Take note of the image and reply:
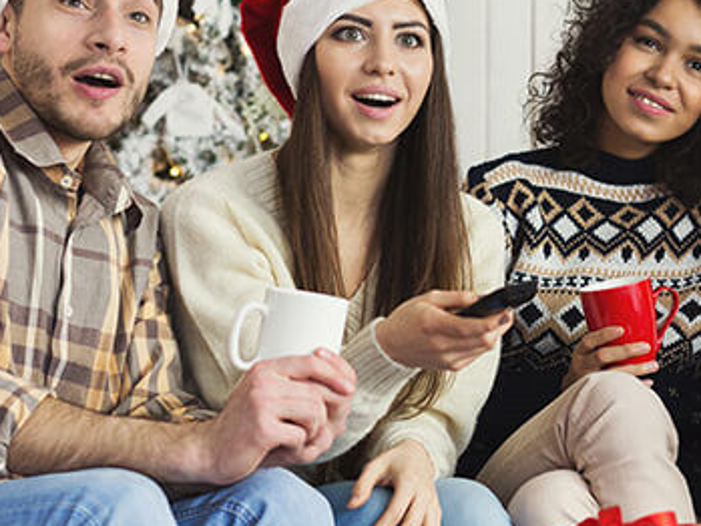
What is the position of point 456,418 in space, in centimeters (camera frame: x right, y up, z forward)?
(13, -19, 191)

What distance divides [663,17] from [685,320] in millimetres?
445

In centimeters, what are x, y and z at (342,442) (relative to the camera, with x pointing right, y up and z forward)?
(-1, -20, 173)

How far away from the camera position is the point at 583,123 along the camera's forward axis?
233cm

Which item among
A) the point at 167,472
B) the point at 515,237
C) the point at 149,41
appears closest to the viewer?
the point at 167,472

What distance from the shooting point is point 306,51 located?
2027mm

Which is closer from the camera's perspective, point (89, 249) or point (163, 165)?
point (89, 249)

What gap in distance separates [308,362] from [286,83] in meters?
0.79

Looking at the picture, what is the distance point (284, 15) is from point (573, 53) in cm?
53

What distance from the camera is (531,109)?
259 cm

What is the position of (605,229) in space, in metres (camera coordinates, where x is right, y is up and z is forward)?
(0.35, 0.05, 2.17)

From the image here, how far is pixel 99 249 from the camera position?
1740mm

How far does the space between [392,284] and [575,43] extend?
0.64m

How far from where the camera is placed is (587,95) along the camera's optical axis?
2.33 m

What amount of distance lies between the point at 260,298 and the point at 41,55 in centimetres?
35

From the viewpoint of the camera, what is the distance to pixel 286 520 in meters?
1.50

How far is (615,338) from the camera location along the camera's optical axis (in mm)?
1876

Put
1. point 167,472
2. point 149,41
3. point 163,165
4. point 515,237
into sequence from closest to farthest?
point 167,472
point 149,41
point 515,237
point 163,165

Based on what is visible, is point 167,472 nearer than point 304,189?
Yes

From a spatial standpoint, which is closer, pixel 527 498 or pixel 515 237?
pixel 527 498

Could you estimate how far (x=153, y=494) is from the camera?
1436 millimetres

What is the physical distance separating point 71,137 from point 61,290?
176 millimetres

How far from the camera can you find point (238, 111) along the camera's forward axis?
3.77 m
